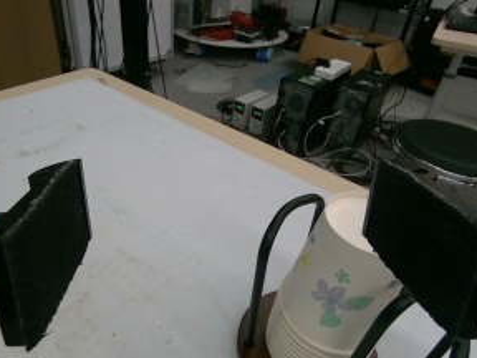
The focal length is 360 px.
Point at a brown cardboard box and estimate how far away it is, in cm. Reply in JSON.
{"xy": [337, 42], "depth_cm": 240.6}
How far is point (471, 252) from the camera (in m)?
0.069
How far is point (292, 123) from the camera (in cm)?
167.1
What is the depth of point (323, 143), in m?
1.775
